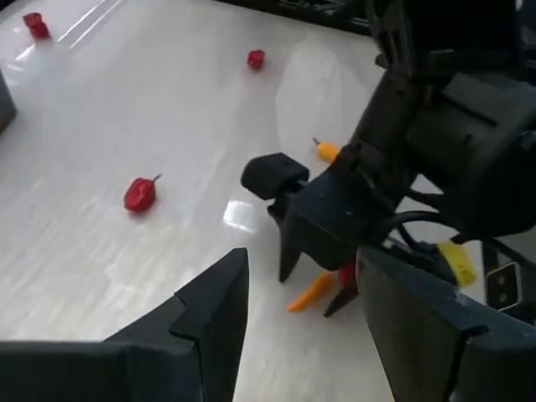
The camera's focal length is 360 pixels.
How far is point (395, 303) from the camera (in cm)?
7.9
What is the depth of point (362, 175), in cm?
24.9
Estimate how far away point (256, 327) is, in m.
0.320
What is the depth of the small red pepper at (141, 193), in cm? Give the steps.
Actual span ≈ 3.6 cm
Endpoints: (133, 211), (149, 179)
Apparent span = sqrt((149 - 133)^2 + (211 - 179)^2) = 36 px
Depth = focal length * actual span / apparent span = 360 * 3.6 / 36 = 36.0 cm
